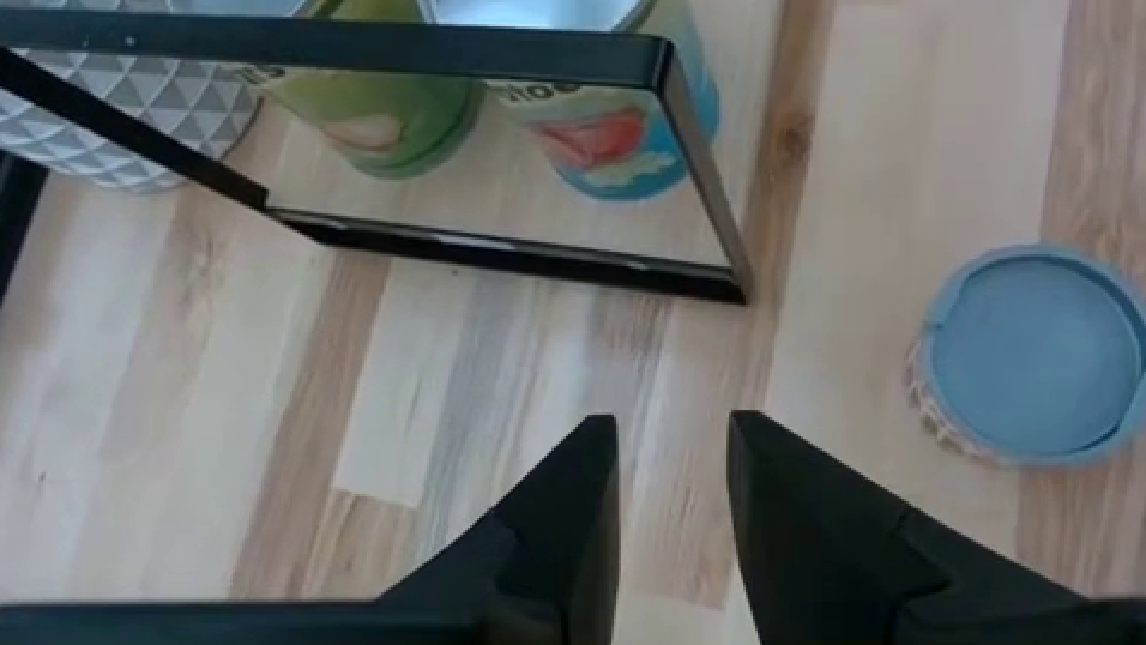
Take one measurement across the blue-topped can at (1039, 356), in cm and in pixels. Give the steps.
True size ≈ 6.5 cm
Opposite edges: (1039, 245), (1039, 463)
Size in the image = 463 − 245 = 218 px
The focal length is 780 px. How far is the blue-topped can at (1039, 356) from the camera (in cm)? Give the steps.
Depth = focal length × true size ÷ size in the image = 780 × 6.5 ÷ 218 = 23.3 cm
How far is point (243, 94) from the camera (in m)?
0.385
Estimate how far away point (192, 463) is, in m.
0.362
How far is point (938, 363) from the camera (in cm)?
23.5
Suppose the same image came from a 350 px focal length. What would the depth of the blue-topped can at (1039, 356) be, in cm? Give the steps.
Depth = focal length × true size ÷ size in the image = 350 × 6.5 ÷ 218 = 10.4 cm
